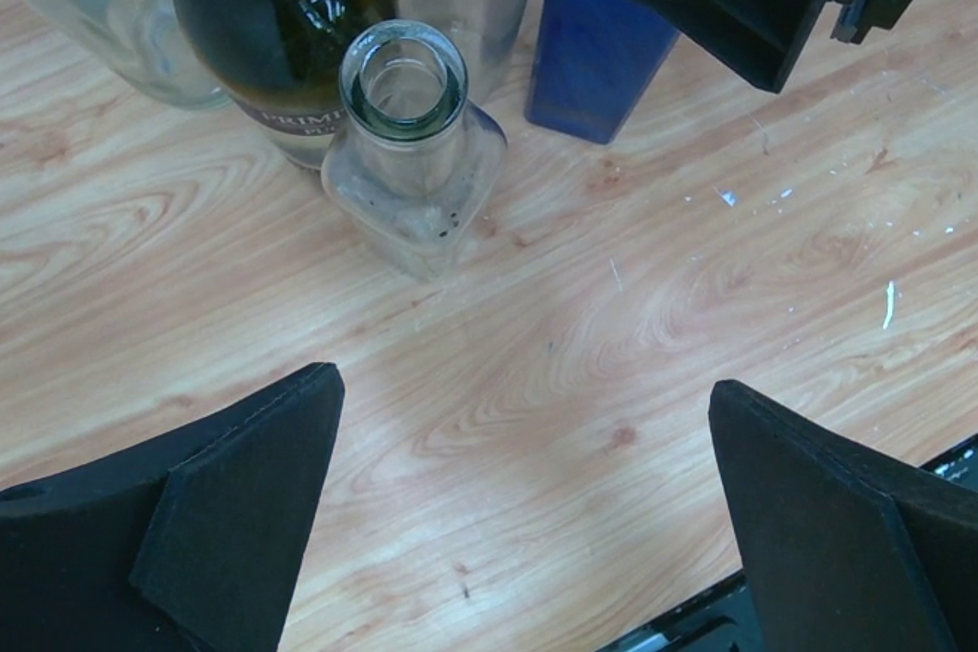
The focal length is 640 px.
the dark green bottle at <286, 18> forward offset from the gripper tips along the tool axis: 0.109 m
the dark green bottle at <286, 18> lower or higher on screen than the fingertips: higher
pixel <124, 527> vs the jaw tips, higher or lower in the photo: lower
